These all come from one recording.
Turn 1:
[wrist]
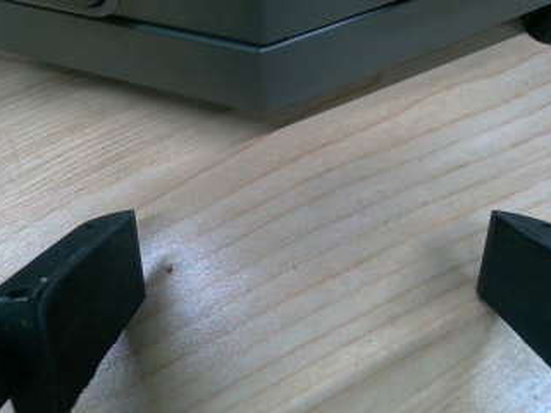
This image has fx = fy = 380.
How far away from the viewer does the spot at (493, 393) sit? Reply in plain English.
In camera coordinates, the spot at (493, 393) has a depth of 4 inches.
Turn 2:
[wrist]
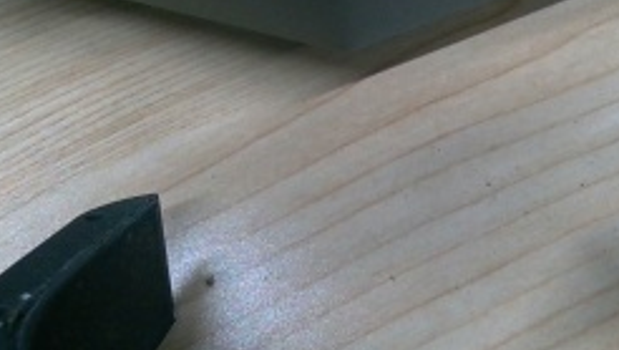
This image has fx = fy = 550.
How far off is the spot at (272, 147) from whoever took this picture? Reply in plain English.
The spot at (272, 147) is at a depth of 6 inches.
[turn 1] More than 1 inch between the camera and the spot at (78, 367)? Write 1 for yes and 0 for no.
1
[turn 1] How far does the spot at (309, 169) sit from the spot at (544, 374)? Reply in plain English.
The distance from the spot at (544, 374) to the spot at (309, 169) is 4 inches.
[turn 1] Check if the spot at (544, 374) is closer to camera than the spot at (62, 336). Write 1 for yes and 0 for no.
0
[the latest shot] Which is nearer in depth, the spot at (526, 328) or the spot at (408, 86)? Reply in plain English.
Weighing the spot at (526, 328) against the spot at (408, 86) for camera distance, the nearer is the spot at (526, 328).
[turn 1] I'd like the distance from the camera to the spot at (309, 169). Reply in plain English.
As far as I can tell, the spot at (309, 169) is 6 inches from the camera.
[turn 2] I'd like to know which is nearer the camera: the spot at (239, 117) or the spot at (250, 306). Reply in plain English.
Measured from the camera, the closer of the spot at (239, 117) and the spot at (250, 306) is the spot at (250, 306).
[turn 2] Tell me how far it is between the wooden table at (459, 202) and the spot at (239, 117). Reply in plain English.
The estimated distance from the spot at (239, 117) to the wooden table at (459, 202) is 3 inches.
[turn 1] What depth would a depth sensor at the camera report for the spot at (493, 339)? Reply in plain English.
The depth of the spot at (493, 339) is 5 inches.
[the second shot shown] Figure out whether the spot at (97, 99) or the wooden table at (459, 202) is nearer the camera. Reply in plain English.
The wooden table at (459, 202) and the spot at (97, 99) differ in depth, and the closer of them is the wooden table at (459, 202).
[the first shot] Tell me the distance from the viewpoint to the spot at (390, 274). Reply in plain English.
The estimated depth of the spot at (390, 274) from the camera is 5 inches.
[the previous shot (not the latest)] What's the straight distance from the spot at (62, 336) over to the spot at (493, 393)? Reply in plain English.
The spot at (62, 336) and the spot at (493, 393) are 5 inches apart.
